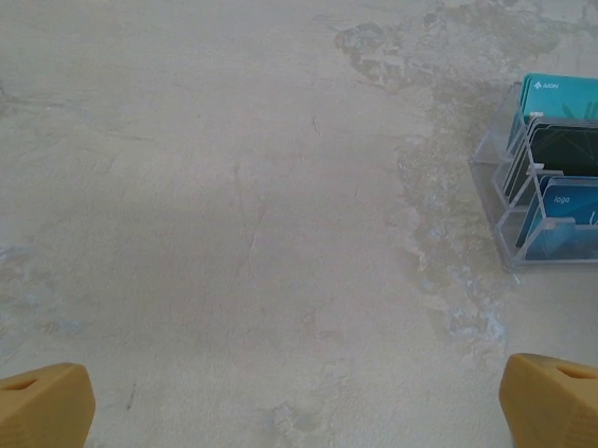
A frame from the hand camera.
Would the horizontal pixel coordinate of the centre be larger than that of the black card seen at (584,149)?

no

If the hand sits mid-frame, which side of it, left or right, has less room to spare because of the teal card seen at (579,93)?

right

Would a small rightward step of the gripper, as seen by the wrist camera, shrink its side-to-side gap to the black card seen at (584,149)?

yes

